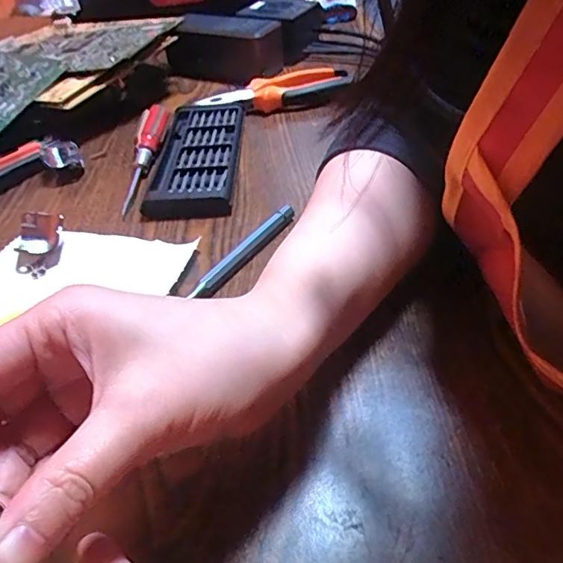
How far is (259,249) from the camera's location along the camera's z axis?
12.81 inches

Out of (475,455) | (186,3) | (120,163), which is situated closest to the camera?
(475,455)

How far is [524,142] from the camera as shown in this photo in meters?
0.18

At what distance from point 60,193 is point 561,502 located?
1.271 feet

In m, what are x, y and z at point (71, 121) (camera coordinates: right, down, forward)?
(-0.204, -0.155, 0.481)

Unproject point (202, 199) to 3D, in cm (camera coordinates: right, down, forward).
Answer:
(-5.6, -5.8, 35.5)

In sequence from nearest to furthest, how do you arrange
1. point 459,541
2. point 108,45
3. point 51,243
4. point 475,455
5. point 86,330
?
point 86,330
point 459,541
point 475,455
point 51,243
point 108,45

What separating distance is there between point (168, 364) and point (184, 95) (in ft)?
1.44

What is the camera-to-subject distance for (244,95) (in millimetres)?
474

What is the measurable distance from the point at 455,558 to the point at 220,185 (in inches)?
10.77

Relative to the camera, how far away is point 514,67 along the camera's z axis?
170 millimetres

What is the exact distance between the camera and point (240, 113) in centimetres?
46.1

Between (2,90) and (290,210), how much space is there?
33.5 centimetres

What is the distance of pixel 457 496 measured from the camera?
0.649ft

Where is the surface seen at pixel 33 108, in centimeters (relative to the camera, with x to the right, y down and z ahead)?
(-22.8, -15.9, 45.6)

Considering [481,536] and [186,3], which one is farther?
[186,3]

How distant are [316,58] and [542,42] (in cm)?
45.5

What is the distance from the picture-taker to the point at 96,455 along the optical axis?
13.7cm

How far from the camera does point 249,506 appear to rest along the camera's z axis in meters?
0.20

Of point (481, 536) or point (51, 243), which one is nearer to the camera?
point (481, 536)

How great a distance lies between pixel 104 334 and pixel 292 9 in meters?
0.52

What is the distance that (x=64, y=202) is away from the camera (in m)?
0.39
